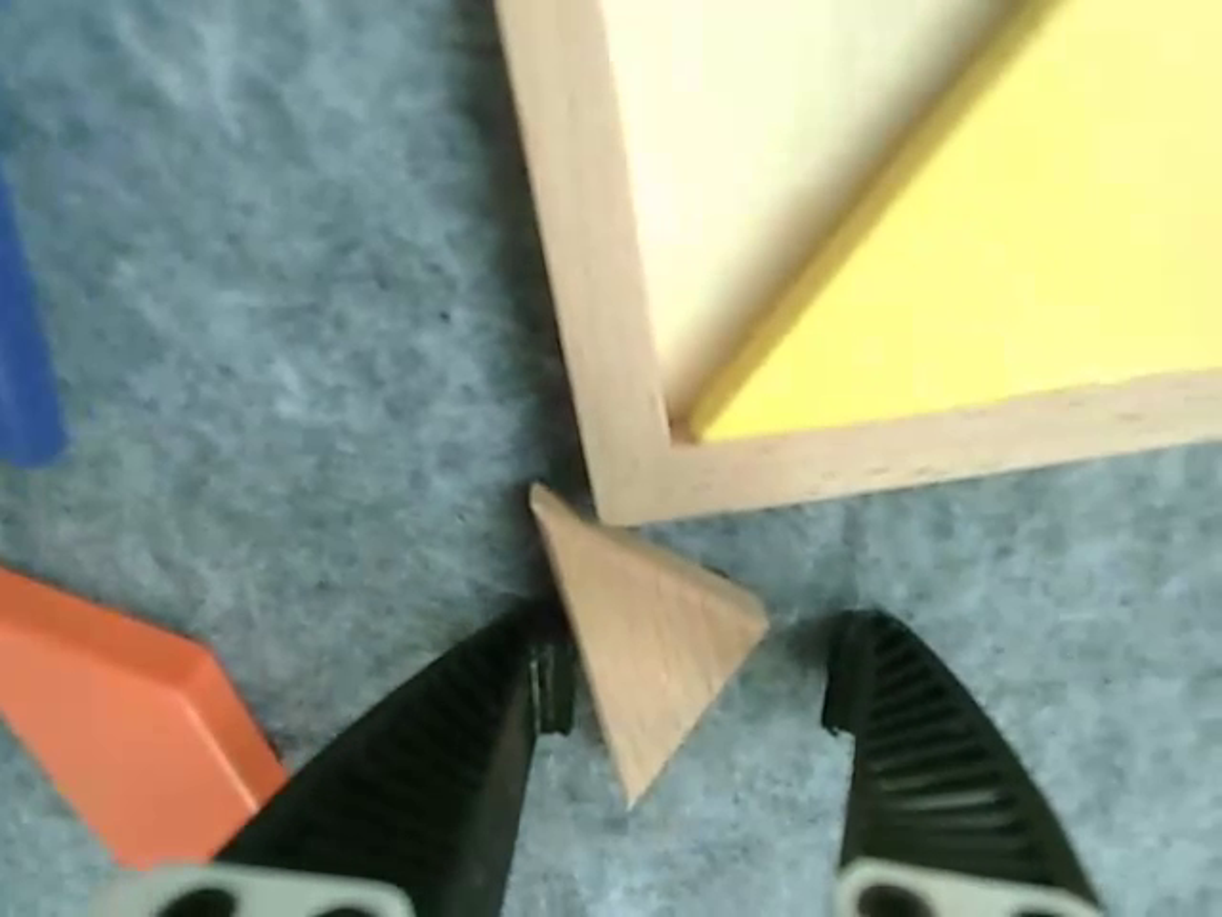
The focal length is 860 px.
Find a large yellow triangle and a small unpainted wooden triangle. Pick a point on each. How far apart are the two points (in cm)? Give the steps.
Large yellow triangle: at (1033, 249), depth ≈ 8.8 cm
Small unpainted wooden triangle: at (663, 629), depth ≈ 10.7 cm
Difference across the image ≈ 5.6 cm
Depth difference = 10.7 − 8.8 = 1.9 cm
Distance = √(difference across the image² + depth difference²) = √(5.6² + 1.9²) = 5.9 cm
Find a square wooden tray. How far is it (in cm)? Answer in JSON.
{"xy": [701, 134], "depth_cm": 8.9}
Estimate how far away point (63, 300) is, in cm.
9.7
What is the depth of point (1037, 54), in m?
0.08
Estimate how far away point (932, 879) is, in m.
0.07
